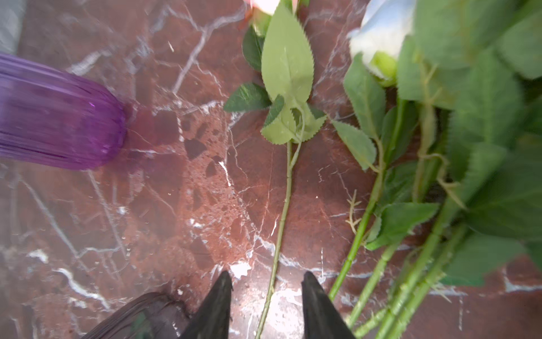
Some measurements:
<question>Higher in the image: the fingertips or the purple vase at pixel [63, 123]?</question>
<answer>In the image, the purple vase at pixel [63, 123] appears higher than the fingertips.</answer>
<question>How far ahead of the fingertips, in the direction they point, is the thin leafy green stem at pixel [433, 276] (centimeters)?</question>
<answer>Around 1.2 centimeters forward.</answer>
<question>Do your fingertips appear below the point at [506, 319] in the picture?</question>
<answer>No.</answer>
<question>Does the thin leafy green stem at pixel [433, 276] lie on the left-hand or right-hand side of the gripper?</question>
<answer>Easy: right.</answer>
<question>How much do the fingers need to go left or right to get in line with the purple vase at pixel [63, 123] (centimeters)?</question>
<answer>Best guess: 20.1 centimeters to the left.</answer>
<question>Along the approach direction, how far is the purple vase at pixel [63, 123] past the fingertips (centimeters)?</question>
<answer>13.4 centimeters along the approach axis.</answer>
